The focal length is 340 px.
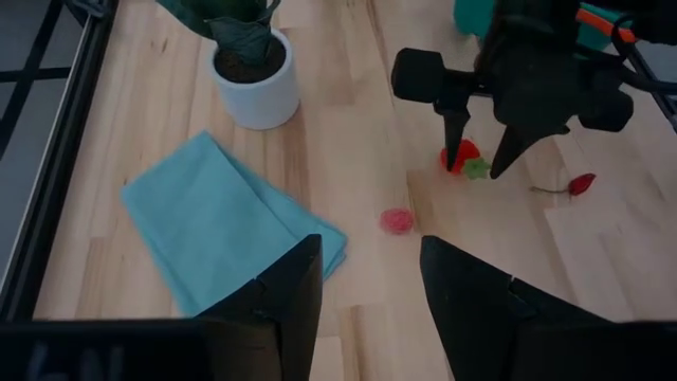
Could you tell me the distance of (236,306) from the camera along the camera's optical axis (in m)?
0.062

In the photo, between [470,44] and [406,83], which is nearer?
[406,83]

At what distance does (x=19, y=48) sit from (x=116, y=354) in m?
2.443

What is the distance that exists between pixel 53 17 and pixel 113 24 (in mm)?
1899

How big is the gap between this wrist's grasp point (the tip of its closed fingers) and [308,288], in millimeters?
35

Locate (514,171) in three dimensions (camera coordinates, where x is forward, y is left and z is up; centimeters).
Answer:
(39.2, -20.0, 2.5)

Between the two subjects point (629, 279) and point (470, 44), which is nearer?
point (629, 279)

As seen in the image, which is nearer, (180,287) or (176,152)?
(180,287)

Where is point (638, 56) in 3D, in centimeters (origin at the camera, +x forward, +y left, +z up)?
(46.7, -40.9, 18.9)

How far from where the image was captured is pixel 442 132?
417 mm

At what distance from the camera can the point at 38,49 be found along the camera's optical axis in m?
1.711

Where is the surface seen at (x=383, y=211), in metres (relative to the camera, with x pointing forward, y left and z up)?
(0.373, -0.046, -0.019)

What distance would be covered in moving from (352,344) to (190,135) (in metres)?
0.305

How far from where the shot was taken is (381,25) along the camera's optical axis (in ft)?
1.645

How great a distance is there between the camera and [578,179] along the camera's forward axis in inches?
14.84

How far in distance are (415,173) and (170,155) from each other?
28.1cm

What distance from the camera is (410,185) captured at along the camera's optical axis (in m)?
0.385

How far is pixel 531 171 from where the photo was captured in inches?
15.43

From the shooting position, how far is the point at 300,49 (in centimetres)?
48.2

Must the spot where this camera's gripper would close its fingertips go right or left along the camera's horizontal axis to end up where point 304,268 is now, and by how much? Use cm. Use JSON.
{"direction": "left", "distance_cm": 1.9}

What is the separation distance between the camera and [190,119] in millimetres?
430

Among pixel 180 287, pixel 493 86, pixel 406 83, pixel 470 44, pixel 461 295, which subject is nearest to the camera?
pixel 461 295

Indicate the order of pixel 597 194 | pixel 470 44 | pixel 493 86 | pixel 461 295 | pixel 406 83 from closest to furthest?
pixel 461 295 < pixel 493 86 < pixel 406 83 < pixel 597 194 < pixel 470 44

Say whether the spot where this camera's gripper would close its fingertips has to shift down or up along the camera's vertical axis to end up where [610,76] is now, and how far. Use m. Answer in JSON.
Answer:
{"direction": "up", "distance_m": 0.105}

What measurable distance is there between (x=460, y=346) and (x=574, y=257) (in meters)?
0.343

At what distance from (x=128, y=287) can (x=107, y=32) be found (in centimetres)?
39.1

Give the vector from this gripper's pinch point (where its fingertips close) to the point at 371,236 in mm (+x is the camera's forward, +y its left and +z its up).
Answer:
(251, -22, -26)
